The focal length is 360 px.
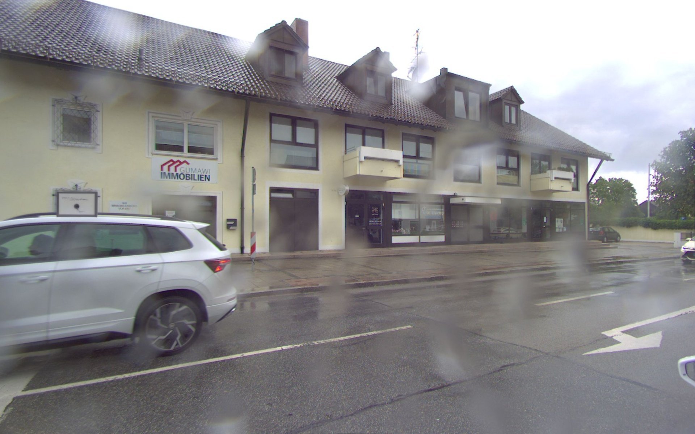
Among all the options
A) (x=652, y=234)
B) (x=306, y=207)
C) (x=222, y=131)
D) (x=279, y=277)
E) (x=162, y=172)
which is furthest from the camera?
(x=652, y=234)

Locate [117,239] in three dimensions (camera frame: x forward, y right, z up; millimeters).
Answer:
(4162, -2723, -222)

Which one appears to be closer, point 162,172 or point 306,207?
point 162,172

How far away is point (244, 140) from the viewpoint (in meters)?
14.1

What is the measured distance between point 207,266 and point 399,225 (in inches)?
566

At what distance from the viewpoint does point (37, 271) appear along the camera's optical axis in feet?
11.6

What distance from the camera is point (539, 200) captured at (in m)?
28.7

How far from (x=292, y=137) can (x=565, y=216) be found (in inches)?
879

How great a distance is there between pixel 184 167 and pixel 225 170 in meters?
1.44

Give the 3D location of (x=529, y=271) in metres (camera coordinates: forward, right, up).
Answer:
(11.84, 5.95, -1.64)

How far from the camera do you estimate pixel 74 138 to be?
458 inches

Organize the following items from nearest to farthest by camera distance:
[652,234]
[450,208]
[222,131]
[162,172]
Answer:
[162,172] < [222,131] < [450,208] < [652,234]

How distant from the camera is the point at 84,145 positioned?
456 inches

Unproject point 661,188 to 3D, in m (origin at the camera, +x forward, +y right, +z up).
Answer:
(36.39, 31.80, 3.06)

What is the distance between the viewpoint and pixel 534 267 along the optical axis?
1273 cm

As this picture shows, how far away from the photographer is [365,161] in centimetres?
1533

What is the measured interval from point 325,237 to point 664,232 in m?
32.9

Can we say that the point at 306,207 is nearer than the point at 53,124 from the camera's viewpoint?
No

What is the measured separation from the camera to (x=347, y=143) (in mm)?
16416

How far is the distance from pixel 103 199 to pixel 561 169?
937 inches

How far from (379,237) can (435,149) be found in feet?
18.2

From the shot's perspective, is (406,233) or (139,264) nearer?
(139,264)

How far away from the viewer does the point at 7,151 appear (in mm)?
10662
